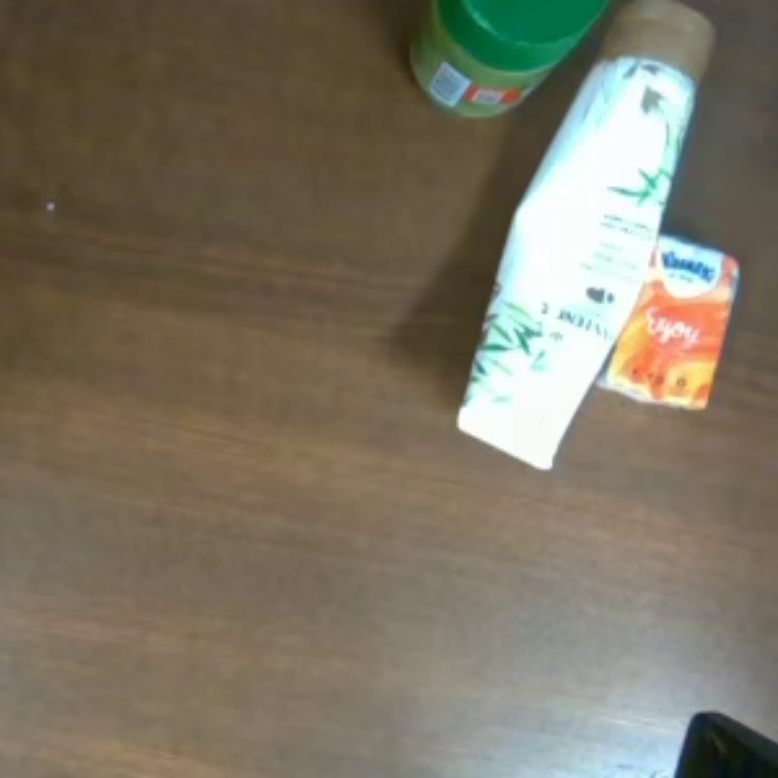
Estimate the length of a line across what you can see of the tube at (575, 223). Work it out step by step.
Real size ≈ 6.4 cm
Edges: (519, 205), (652, 249)
Size in pixels = √((652 - 519)² + (249 - 205)²) = 140 px
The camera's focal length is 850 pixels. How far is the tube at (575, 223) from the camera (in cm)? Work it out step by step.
Distance = focal length · real size / size in pixels = 850 · 6.4 / 140 = 38.9 cm
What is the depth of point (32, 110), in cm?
40.8
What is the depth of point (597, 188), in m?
0.384
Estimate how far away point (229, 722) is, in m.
0.426
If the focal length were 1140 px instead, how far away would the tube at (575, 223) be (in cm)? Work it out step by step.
Distance = focal length · real size / size in pixels = 1140 · 6.4 / 140 = 52.1 cm
